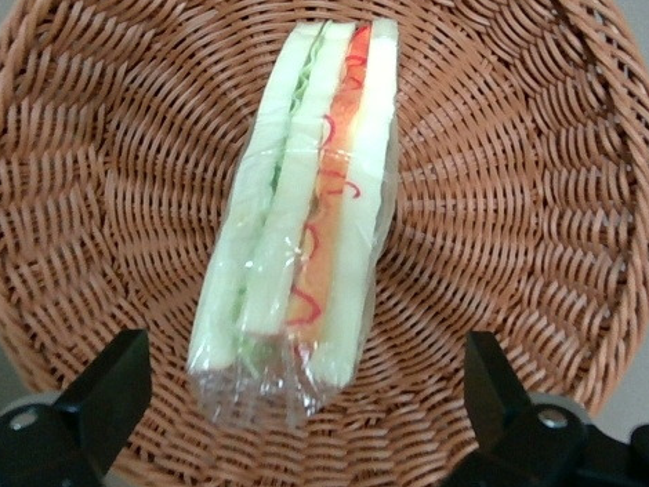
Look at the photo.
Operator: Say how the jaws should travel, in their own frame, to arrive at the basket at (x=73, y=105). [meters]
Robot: Left by 0.116 meters, up by 0.066 meters and forward by 0.096 meters
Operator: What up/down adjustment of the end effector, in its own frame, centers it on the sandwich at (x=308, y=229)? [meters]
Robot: Up by 0.033 meters
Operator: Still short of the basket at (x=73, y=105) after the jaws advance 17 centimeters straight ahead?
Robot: Nope
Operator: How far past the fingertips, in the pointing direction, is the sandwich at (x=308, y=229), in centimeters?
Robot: 0.6 centimeters
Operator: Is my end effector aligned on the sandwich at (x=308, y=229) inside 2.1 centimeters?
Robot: Nope
